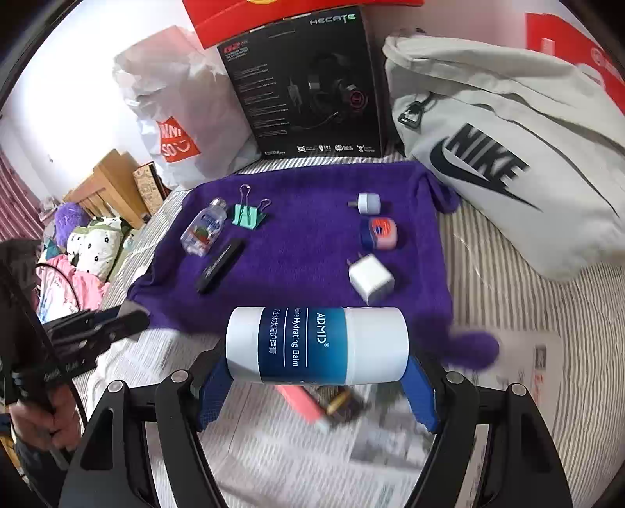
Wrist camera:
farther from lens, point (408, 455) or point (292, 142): Point (292, 142)
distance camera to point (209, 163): 35.3 cm
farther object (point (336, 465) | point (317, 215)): Point (317, 215)
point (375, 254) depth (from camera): 22.8 cm
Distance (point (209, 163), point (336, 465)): 43.7 cm
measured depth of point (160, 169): 38.9 cm
